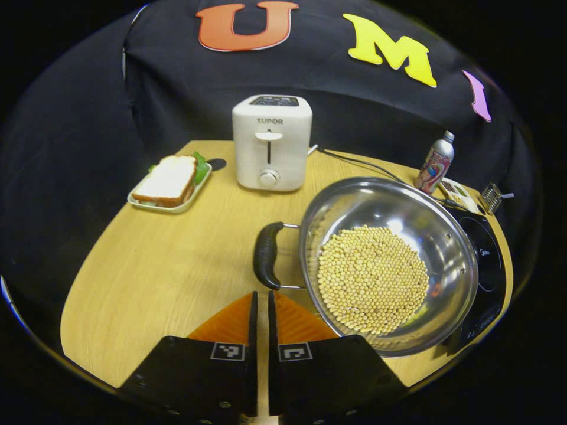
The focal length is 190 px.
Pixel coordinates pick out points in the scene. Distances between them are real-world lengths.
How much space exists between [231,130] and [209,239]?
0.429 meters

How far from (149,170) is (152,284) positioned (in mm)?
241

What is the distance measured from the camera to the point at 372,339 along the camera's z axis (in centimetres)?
14.4

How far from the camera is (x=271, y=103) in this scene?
260 mm

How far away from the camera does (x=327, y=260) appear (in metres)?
0.219

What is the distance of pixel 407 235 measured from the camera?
0.831 ft

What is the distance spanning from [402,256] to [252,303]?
0.226 m

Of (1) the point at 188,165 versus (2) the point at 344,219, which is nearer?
(2) the point at 344,219

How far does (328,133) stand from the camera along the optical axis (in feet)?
1.739

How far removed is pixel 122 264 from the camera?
18.6 centimetres

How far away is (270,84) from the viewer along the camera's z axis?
0.413m

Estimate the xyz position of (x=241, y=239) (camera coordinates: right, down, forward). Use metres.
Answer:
(-0.055, 0.042, 0.246)

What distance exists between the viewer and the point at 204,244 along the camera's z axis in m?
0.235

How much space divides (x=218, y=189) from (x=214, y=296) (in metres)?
0.205

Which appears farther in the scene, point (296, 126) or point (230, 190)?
point (230, 190)

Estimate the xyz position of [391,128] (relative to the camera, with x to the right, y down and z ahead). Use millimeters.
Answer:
(369, -316, 498)

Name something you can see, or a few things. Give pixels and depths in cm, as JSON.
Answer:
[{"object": "toaster", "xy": [271, 143], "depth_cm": 24.6}, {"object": "pot", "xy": [388, 264], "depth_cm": 22.4}]

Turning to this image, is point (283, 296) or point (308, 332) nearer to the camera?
point (308, 332)
